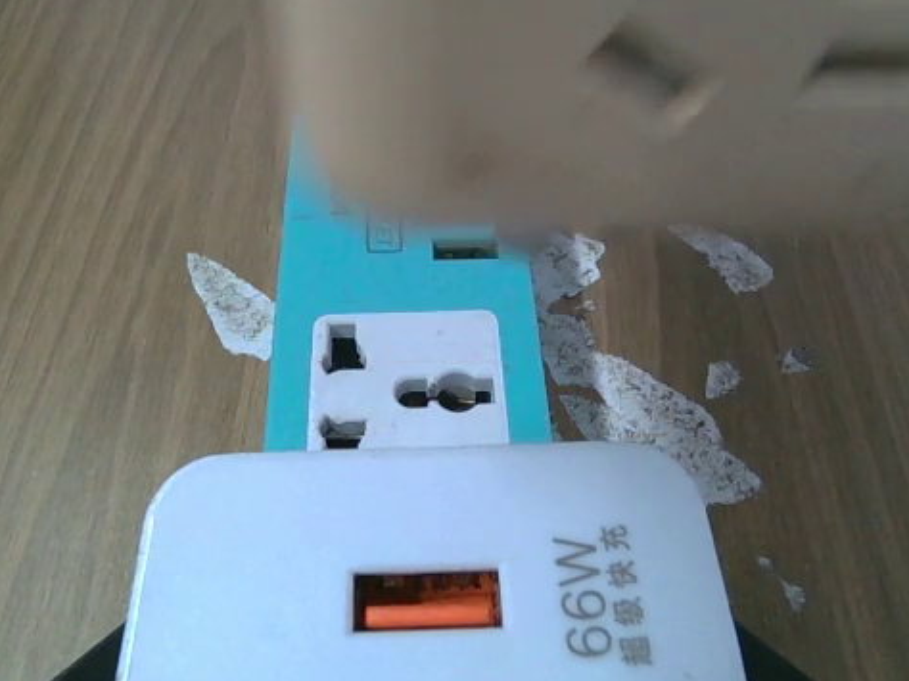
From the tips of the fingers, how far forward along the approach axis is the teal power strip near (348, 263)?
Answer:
Something like 6.6 centimetres.
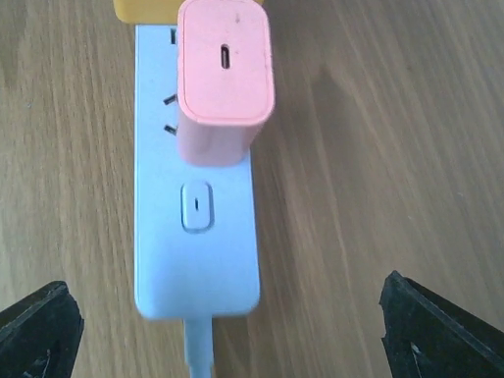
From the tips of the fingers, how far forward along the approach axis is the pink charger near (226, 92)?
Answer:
Something like 3.4 centimetres.
